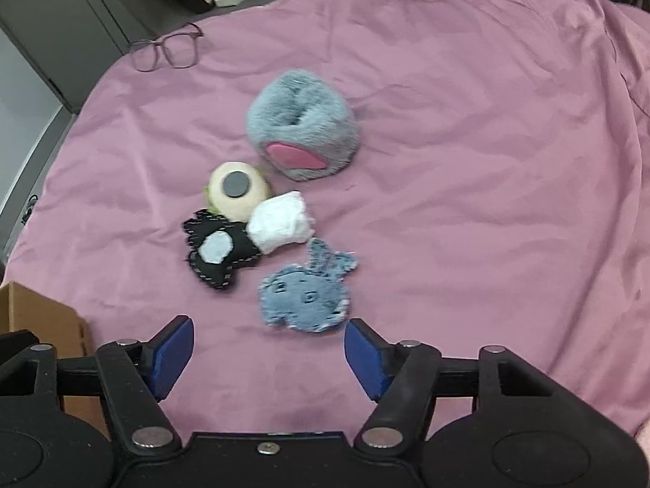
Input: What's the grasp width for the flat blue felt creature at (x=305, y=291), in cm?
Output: Close to 5.8 cm.
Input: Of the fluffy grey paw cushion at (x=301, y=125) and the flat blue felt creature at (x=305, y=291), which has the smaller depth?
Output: It's the flat blue felt creature.
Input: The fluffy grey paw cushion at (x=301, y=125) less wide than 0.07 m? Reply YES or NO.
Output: NO
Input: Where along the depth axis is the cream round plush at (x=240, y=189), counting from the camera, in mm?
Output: About 325 mm.
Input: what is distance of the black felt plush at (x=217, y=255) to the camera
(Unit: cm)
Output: Its depth is about 30.2 cm.
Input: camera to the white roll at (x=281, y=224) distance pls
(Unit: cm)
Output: It's about 28.6 cm away.
